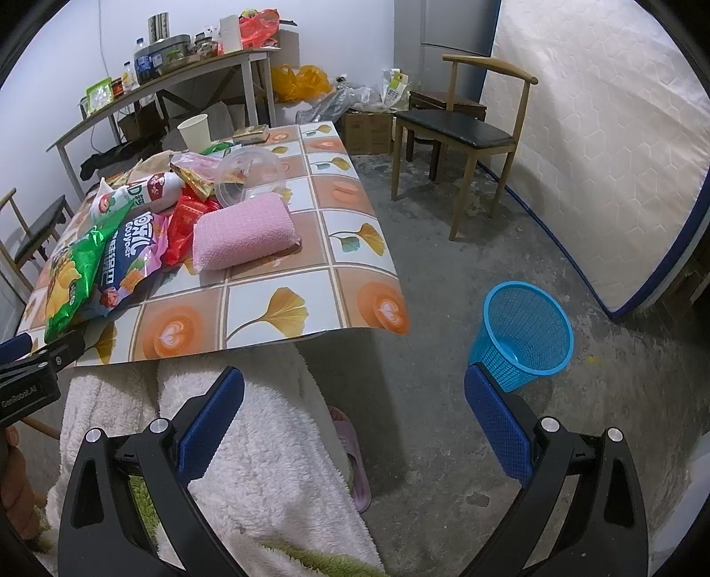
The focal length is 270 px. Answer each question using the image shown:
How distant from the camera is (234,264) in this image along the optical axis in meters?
0.243

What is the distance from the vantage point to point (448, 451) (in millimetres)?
544

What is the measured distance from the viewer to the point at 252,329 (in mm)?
206

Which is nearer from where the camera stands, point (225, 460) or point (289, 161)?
point (225, 460)

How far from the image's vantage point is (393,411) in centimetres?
62.0

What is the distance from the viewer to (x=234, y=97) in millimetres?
1374

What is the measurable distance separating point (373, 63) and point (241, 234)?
7.557 feet

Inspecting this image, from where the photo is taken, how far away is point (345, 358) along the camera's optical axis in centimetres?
71.5

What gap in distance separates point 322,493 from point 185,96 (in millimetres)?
2284

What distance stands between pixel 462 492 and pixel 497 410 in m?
0.615

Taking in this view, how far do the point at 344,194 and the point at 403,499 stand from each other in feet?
2.039

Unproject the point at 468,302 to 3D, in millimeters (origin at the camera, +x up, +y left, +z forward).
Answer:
(-30, -375, 826)

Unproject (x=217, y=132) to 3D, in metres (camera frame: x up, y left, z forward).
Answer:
(0.955, 0.797, 1.268)

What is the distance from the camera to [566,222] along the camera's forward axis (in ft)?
3.077

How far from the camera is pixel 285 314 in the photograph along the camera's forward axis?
215mm

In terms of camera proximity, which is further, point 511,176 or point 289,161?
point 511,176

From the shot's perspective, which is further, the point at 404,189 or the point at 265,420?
the point at 404,189
